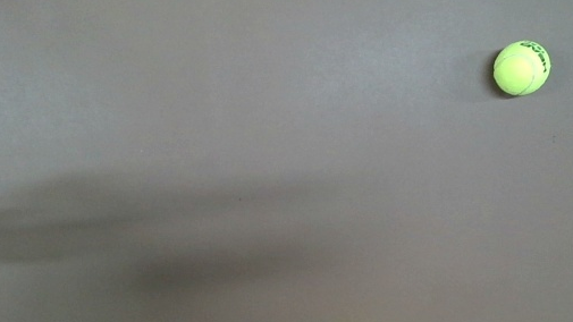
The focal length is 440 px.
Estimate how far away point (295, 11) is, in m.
0.579
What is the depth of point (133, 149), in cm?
61.9
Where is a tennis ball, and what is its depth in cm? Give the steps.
Location: (522, 66)
Endpoints: (494, 68), (550, 68)
Size in the image = 550 - 494 = 56 px
Real size ≈ 6.7 cm
Distance = focal length · real size / size in the image = 440 · 6.7 / 56 = 52.6 cm
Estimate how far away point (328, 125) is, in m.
0.608
